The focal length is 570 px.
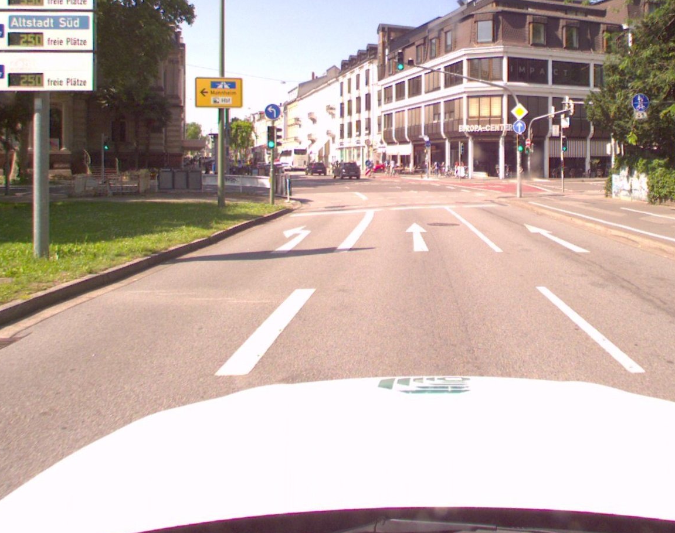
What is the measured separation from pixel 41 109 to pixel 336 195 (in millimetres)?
13569

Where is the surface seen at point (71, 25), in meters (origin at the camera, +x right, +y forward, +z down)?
(-3.93, 8.69, -3.60)

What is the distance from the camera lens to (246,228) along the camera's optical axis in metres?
15.2

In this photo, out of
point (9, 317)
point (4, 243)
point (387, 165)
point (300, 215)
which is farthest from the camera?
point (387, 165)

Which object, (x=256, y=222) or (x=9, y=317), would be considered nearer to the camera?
(x=9, y=317)

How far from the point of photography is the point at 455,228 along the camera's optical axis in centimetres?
1368

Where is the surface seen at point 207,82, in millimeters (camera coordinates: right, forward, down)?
(-4186, 18757, -5984)

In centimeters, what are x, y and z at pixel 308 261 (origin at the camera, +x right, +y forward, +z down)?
(-39, 943, -11)

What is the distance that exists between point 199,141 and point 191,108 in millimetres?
63728

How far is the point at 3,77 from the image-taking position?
885cm

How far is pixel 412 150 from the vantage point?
61.8 metres

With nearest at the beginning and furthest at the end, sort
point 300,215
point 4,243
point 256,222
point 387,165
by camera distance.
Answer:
point 4,243
point 256,222
point 300,215
point 387,165

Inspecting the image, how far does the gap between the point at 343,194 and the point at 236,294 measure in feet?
74.6

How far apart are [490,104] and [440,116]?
7.40 meters

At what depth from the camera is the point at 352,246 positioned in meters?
11.0

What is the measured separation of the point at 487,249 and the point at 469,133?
4042 centimetres

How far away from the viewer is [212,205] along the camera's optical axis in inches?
799

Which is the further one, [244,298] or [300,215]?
[300,215]

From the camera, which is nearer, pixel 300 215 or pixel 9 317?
pixel 9 317

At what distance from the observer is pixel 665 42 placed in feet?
61.4

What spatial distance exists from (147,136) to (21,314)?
44.2m

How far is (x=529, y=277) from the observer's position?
7601 millimetres

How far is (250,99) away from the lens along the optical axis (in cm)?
1882
